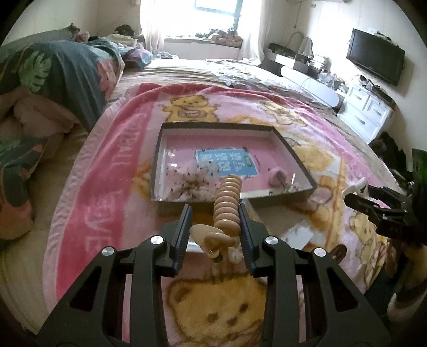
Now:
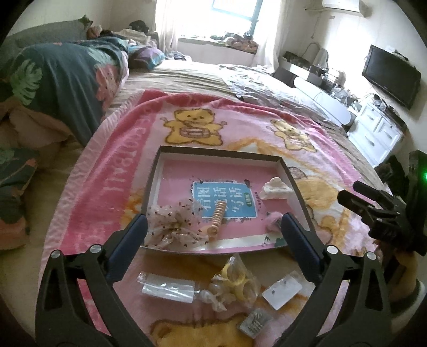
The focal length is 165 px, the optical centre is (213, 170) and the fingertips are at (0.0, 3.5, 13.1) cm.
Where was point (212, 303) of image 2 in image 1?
[231, 253]
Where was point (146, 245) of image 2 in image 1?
[163, 200]
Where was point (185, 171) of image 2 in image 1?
[187, 143]
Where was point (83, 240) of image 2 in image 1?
[93, 211]
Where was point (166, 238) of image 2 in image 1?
[184, 195]
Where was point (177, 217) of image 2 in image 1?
[196, 178]
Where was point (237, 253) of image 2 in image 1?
[246, 199]
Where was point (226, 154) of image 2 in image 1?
[224, 127]
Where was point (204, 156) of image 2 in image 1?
[204, 129]
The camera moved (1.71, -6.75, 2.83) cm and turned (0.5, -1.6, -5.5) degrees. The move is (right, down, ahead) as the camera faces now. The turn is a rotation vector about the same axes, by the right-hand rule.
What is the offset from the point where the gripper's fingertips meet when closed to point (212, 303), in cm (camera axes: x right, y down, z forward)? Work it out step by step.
Same point in image 1: (231, 253)
Lens distortion: too large to triangulate
Depth by eye ≈ 16.8 cm
Right of the camera ≈ -0.1 cm
Down from the camera ≈ 17.8 cm
Offset = (right, down, depth) - fingertips = (-0.1, 17.8, 16.8) - (0.0, 3.5, 13.1) = (-0.1, 14.3, 3.7) cm
Is that point where the fingertips would close? no
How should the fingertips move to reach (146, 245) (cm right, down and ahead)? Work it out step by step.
Same point in image 1: (163, 200)
Lens distortion: too large to triangulate
Depth by eye ≈ 20.0 cm
Right of the camera ≈ -9.4 cm
Down from the camera ≈ 10.6 cm
Offset = (right, down, depth) - fingertips = (-9.4, 10.6, 20.0) - (0.0, 3.5, 13.1) = (-9.4, 7.1, 6.9) cm
Is that point where the fingertips would close? no
